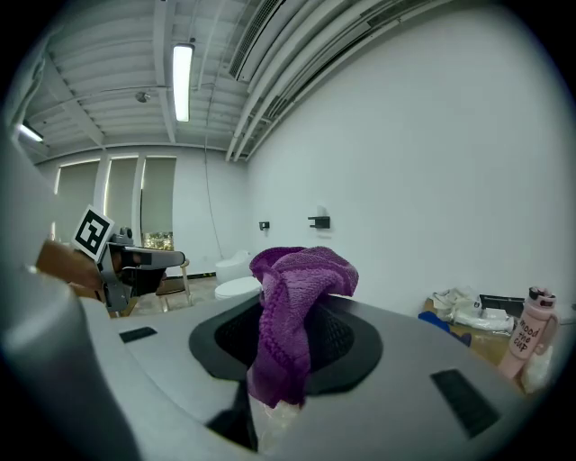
Quick one: how much further out is the point at <215, 134> than the point at <382, 248>? A rough figure will do.
=> Approx. 1.5 meters
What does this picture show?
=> A wide-angle view from a gripper shows a bunched purple cloth in front of the camera, with a pink bottle to the right and a white room behind.
Find the distance between the point at <217, 244> and the camera. A rough figure will do.
=> Approx. 2.7 meters
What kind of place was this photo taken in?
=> It was taken indoors, in a white-walled room with exposed pipes and beams on the ceiling.
Less than 0.2 meters from the camera: is that where the purple cloth at pixel <292, 297> is?
=> Yes
the point at <411, 258> vs the point at <172, 234>, which is further away
=> The point at <172, 234>
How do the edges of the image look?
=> The corners are dark and the view is curved, as with a wide fisheye lens.
